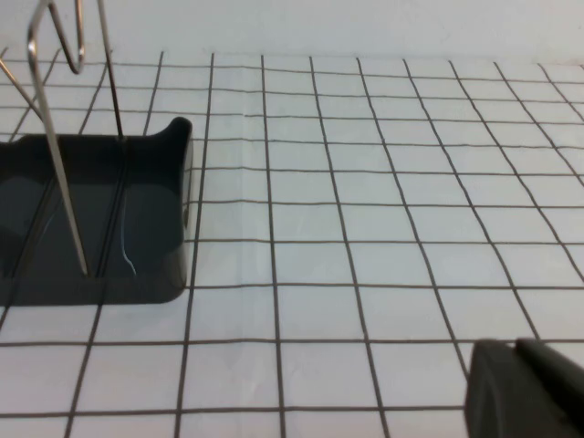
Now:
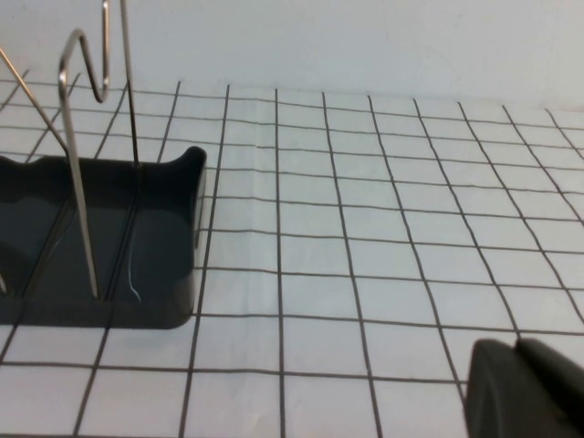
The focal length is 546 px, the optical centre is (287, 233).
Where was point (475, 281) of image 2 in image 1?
[470, 240]
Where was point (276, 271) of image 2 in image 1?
[268, 240]
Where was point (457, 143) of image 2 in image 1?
[449, 103]
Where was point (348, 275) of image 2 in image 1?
[341, 240]
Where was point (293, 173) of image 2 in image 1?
[282, 141]
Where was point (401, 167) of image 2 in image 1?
[392, 129]
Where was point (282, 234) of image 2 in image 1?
[273, 203]
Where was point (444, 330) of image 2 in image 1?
[440, 291]
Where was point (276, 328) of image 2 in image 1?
[271, 297]
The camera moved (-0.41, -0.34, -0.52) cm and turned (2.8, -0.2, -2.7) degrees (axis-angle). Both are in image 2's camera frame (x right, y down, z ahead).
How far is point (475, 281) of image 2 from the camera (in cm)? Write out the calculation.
In image 1: (470, 240)
Lens distortion: small
Without the rotation = (470, 240) rotated by (-2.8, 0.2, 2.7) degrees = (471, 275)
Disparity in y = 275 - 281 = -6 px, too small to triangulate
Depth by eye ≈ 37.3 cm
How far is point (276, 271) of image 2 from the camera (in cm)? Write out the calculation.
In image 1: (268, 240)
Lens distortion: small
Without the rotation = (268, 240) rotated by (-2.8, 0.2, 2.7) degrees = (269, 266)
Disparity in x = 269 - 276 = -7 px, too small to triangulate
Depth by eye ≈ 36.1 cm
